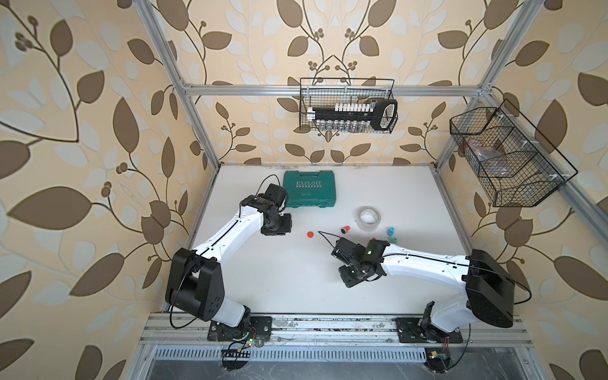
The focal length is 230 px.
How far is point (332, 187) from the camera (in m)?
1.102
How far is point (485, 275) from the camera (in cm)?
48.4
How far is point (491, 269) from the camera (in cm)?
44.9
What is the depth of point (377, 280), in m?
0.681
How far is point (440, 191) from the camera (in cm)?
113.9
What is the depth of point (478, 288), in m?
0.418
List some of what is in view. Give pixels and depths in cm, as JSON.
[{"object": "clear tape roll", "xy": [369, 218], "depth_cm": 101.6}, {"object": "aluminium base rail", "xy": [404, 336], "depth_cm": 74.2}]
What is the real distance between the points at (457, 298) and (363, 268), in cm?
22.4
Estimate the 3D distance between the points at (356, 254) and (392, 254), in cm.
11.0
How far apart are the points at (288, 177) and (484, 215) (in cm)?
85.2
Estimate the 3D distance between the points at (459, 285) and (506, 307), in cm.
8.8
